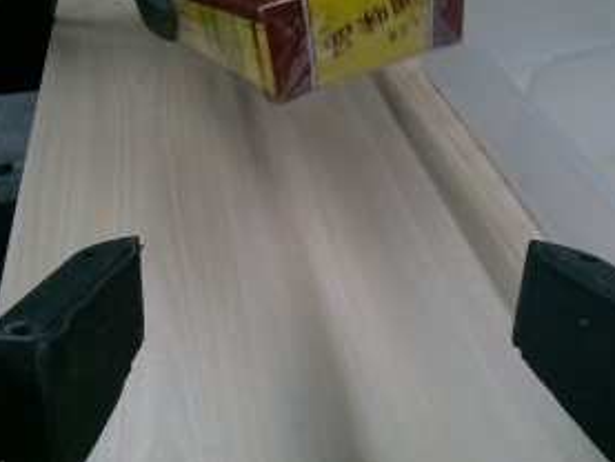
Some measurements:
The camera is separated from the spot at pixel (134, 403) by 17.3 centimetres.
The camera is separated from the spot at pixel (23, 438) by 6.3 centimetres.
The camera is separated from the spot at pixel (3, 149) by 126.3 centimetres.
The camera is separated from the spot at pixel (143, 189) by 24.2 centimetres.
